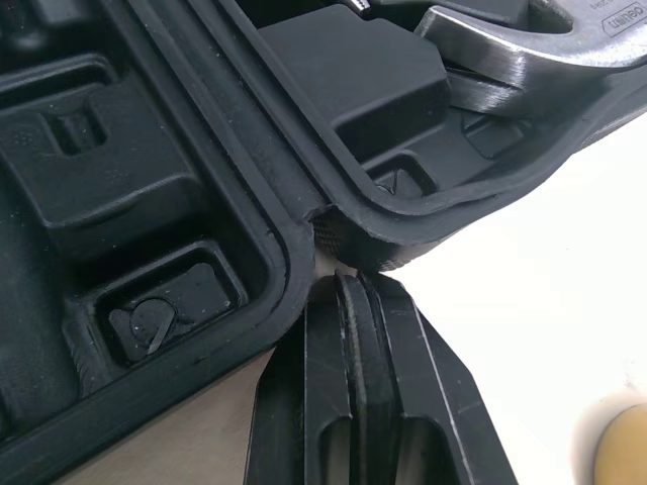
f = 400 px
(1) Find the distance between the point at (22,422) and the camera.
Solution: 6.7 centimeters
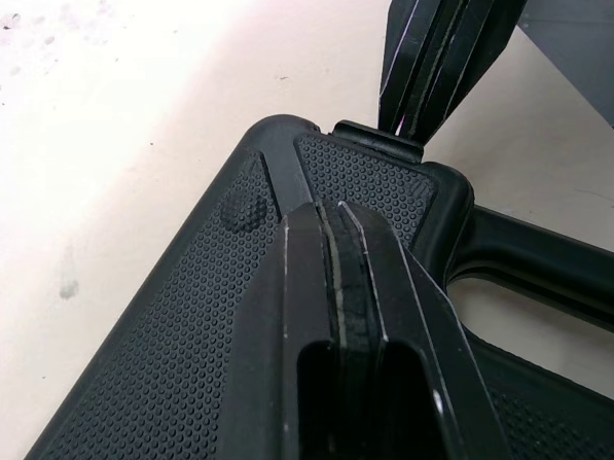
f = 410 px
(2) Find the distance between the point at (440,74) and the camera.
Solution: 11.7 centimeters
